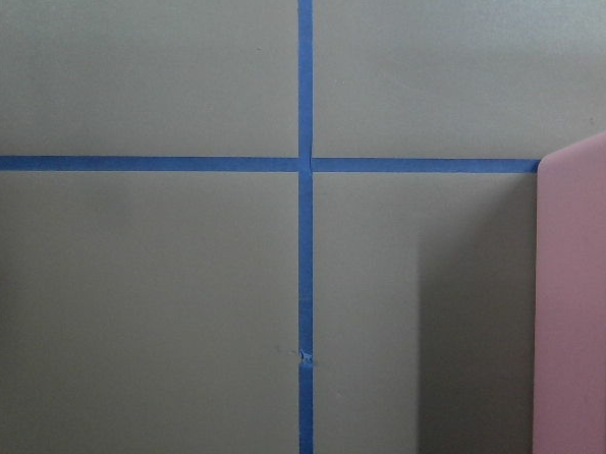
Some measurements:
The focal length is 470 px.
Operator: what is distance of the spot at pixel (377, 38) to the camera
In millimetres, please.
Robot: 327 mm
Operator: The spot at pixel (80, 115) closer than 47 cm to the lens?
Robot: yes
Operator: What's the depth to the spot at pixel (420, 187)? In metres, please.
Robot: 0.330 m
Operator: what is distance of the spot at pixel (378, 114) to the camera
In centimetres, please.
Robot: 32.8 cm
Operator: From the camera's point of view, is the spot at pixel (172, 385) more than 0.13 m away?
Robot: yes
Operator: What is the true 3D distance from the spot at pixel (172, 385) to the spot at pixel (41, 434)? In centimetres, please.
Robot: 9.4 cm
